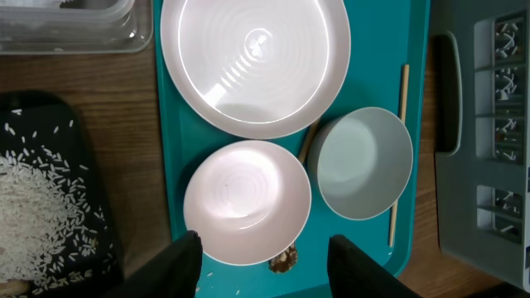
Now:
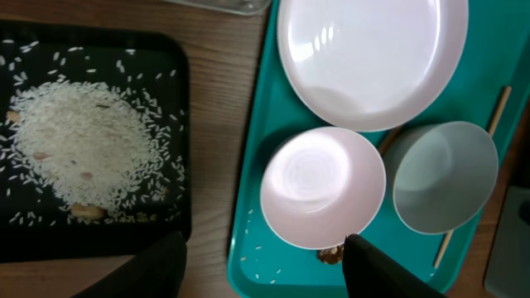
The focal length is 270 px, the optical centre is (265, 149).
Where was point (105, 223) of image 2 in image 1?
[34, 295]
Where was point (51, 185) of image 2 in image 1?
out of view
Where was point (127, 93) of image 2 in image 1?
[25, 154]
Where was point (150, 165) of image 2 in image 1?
[70, 222]
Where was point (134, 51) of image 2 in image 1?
[20, 111]
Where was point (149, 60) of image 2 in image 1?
[40, 116]
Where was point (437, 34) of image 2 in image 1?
[326, 31]
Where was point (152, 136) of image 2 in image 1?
[65, 192]
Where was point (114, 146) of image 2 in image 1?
[23, 212]
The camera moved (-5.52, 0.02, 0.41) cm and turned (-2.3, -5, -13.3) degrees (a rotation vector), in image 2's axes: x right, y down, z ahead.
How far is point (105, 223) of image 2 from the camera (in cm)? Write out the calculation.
In image 1: (34, 295)
Lens distortion: small
Corrected for the turn = (34, 295) rotated by (2.3, 5, 13.3) degrees = (52, 223)
Parallax in x = 52 - 105 = -53 px
Pixels from centre = 52 - 265 = -213 px
Depth = (focal length * move right - pixels from centre * move ahead) / parallax = (270 * (-5.52) - (-213) * 0.41) / (-53) = (-1490.4 - (-87.33)) / (-53) = -1403.07 / (-53) = 26.5 cm
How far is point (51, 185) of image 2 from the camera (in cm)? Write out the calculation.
In image 1: out of view, so can't triangulate
Depth ~ 24.1 cm
